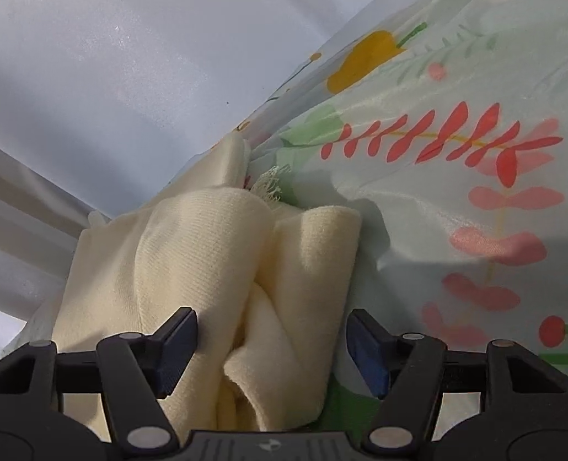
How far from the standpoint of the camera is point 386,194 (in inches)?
6.83

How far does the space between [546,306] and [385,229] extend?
7.8 centimetres

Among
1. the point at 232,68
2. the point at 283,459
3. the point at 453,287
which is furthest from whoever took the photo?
the point at 232,68

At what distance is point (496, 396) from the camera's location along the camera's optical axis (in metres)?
0.06

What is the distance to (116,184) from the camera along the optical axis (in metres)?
0.43

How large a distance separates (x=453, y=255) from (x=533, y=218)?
33 millimetres

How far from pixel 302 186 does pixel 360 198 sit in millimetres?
42

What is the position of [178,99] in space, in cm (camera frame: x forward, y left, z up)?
(36.4, 9.9, 12.3)

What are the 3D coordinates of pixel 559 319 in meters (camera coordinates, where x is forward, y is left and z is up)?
(0.100, -0.082, -0.027)

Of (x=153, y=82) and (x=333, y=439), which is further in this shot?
(x=153, y=82)

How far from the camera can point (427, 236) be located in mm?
151

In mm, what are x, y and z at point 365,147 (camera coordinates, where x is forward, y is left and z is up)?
(195, -40, 40)

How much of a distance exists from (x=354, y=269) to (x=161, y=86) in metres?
0.27

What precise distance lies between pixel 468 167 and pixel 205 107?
0.947ft

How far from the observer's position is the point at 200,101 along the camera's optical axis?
1.211 ft

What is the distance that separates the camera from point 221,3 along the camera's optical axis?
292 mm

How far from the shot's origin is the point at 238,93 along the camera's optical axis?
1.206ft

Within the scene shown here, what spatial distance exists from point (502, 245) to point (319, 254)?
0.239ft

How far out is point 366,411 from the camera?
143 millimetres

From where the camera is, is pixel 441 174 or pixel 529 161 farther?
pixel 441 174

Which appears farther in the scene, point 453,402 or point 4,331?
point 4,331

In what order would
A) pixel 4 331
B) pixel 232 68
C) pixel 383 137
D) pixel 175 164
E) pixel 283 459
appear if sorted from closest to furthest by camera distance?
pixel 283 459 → pixel 383 137 → pixel 232 68 → pixel 175 164 → pixel 4 331

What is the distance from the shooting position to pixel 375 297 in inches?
6.40
